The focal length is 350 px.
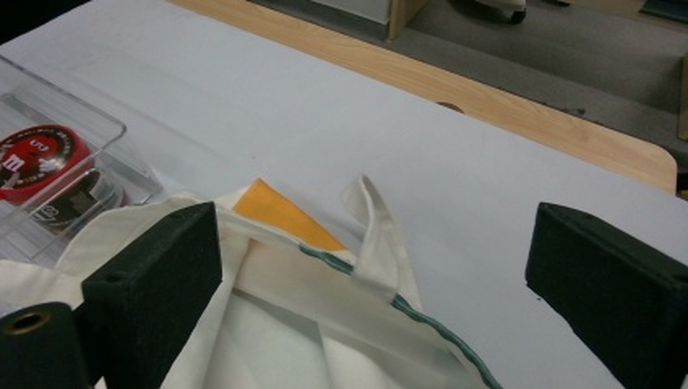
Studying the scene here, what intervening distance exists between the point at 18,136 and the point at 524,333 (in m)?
0.41

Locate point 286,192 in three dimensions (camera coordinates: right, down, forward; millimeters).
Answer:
(-53, -2, 333)

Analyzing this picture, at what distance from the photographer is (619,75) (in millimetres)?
1419

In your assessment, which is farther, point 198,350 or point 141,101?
point 141,101

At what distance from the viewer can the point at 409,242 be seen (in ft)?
1.00

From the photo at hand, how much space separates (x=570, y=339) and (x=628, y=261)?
24.7 cm

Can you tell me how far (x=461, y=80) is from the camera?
464 millimetres

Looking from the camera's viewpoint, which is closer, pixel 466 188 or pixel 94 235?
pixel 94 235

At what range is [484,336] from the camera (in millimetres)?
262

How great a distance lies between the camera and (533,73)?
4.651 feet

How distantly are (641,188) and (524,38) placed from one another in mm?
1493

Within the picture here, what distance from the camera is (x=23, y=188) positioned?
23.5cm

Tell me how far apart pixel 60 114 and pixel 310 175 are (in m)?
0.29

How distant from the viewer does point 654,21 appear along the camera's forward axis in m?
1.04

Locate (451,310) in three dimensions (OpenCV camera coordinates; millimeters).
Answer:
(84, 90, 273)

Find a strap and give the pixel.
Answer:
[377, 235]

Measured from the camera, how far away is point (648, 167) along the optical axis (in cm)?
38.5

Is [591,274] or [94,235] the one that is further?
[94,235]
